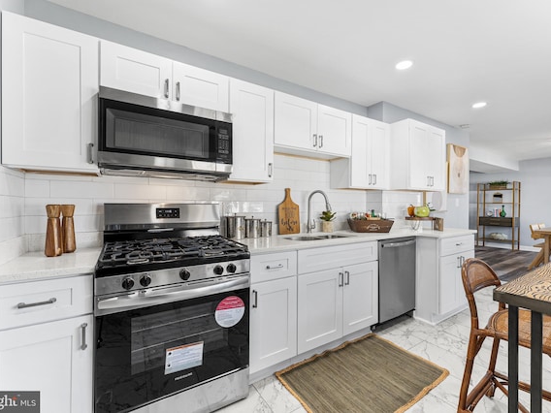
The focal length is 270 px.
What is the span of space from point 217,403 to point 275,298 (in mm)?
699

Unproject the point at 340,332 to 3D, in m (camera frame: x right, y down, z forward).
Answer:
(0.57, 1.08, 2.30)

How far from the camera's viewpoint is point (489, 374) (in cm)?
152

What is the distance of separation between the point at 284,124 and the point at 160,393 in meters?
2.08

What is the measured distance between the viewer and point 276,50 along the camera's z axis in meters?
2.34

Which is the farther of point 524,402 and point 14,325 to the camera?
point 524,402

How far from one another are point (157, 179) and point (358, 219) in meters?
2.05

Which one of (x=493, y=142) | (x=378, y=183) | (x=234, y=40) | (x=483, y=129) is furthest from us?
(x=493, y=142)

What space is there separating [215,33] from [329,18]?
0.88 m

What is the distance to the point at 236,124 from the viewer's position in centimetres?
214

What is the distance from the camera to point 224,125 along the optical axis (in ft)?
6.56

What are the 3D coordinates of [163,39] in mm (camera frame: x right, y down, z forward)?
(-919, -1379, 2248)

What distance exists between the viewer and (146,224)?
2.02m

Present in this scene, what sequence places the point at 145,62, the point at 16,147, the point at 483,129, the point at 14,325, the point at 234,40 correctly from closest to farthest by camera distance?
the point at 14,325, the point at 16,147, the point at 145,62, the point at 234,40, the point at 483,129

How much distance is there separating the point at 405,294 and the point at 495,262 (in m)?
4.57

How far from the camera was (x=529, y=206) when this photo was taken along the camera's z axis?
289 inches

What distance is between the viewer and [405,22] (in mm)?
1954

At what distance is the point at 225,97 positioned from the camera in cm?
208

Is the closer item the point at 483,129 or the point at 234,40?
the point at 234,40

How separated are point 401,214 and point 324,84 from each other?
77.5 inches

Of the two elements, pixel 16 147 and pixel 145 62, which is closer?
pixel 16 147

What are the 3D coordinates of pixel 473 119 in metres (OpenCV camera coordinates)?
(3.10, -1.35, 4.11)

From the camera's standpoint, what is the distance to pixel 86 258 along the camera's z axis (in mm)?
1533
